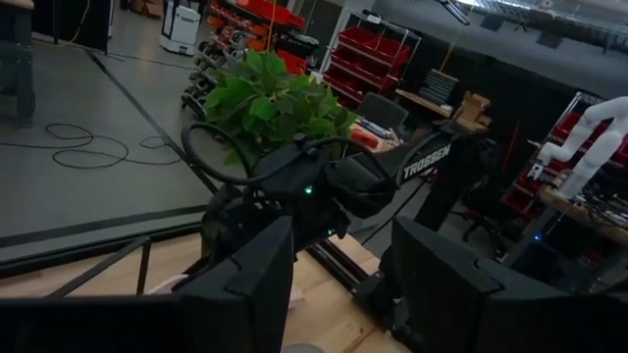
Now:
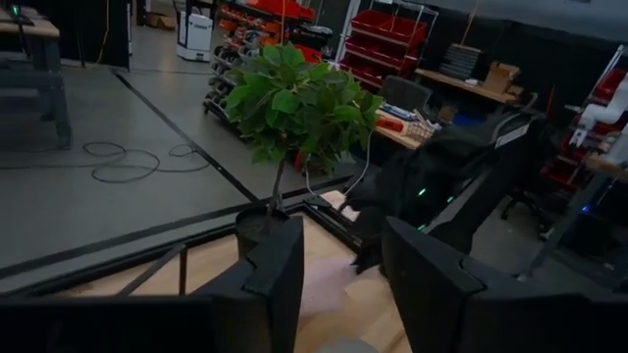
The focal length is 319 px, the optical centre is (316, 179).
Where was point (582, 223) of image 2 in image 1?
[533, 251]
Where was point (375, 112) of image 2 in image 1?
[349, 127]
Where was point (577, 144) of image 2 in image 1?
[534, 177]
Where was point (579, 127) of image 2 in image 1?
[537, 162]
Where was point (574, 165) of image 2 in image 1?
[530, 196]
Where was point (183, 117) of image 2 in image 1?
[158, 108]
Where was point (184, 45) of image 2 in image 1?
[168, 36]
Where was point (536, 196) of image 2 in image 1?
[495, 222]
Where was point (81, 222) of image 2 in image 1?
[35, 206]
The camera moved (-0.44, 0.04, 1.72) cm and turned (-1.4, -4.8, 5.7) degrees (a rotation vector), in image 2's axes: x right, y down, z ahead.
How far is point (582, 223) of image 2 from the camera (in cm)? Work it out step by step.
Match in image 1: (533, 251)
Lens distortion: small
With the camera's turn undone = (533, 251) rotated by (1.4, 4.8, -5.7) degrees = (580, 223)
Shift in x = 580 - 582 = -2 px, too small to triangulate
Depth ≈ 242.4 cm
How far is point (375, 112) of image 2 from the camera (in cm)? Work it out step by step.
Match in image 1: (349, 127)
Lens distortion: small
With the camera's turn undone = (349, 127) rotated by (1.4, 4.8, -5.7) degrees = (371, 114)
Shift in x = 371 - 375 = -4 px, too small to triangulate
Depth ≈ 46.5 cm
